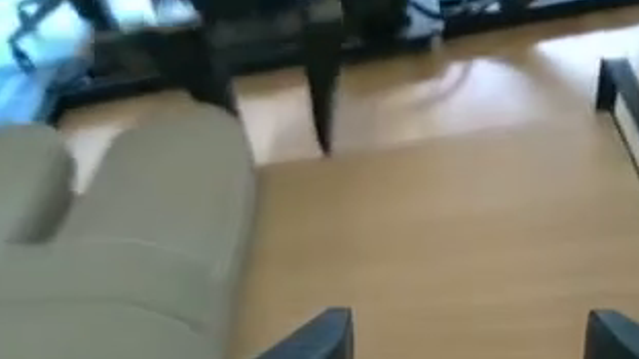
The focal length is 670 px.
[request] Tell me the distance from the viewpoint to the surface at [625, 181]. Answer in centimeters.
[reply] Close to 30 centimeters.
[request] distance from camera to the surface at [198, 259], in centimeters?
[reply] 28 centimeters from the camera.
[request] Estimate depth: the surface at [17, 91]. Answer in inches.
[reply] The depth is 110 inches.
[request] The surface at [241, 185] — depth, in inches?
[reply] 13 inches or so.
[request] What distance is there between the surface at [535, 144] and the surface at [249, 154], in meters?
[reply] About 0.15 meters apart.
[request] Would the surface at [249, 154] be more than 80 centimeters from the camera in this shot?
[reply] No.
